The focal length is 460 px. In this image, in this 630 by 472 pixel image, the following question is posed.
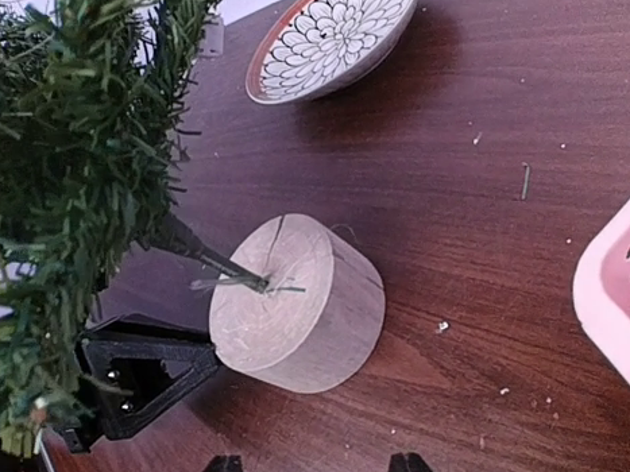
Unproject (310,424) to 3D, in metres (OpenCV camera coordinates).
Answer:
(-0.002, 0.106, 0.244)

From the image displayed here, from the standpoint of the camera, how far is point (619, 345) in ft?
0.307

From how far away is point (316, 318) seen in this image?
213 millimetres

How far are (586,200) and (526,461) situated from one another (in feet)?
0.416

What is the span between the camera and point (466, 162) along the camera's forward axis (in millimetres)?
262

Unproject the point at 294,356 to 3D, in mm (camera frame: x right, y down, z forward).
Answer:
(-10, 58, 216)

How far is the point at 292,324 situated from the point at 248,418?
9.7 centimetres

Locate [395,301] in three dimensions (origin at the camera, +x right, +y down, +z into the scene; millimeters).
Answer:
(45, 36, 249)

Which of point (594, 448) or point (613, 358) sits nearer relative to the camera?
point (613, 358)

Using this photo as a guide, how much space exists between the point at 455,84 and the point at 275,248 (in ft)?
0.565

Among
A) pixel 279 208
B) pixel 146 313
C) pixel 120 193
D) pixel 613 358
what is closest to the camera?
pixel 613 358

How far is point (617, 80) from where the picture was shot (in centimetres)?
21.3

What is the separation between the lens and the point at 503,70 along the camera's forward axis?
0.276 metres

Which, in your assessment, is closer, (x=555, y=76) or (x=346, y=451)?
(x=346, y=451)

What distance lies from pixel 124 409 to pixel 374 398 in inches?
5.81

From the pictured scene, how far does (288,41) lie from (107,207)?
1.323ft

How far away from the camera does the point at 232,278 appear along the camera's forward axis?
0.762 feet

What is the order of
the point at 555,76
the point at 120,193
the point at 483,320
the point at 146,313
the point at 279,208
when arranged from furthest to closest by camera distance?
the point at 146,313
the point at 279,208
the point at 555,76
the point at 483,320
the point at 120,193

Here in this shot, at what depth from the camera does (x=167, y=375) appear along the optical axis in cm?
28.5

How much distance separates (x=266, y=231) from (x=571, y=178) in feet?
0.570

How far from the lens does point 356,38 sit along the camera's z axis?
1.304 feet

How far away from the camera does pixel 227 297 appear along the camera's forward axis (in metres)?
0.263

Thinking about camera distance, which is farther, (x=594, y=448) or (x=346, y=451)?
(x=346, y=451)
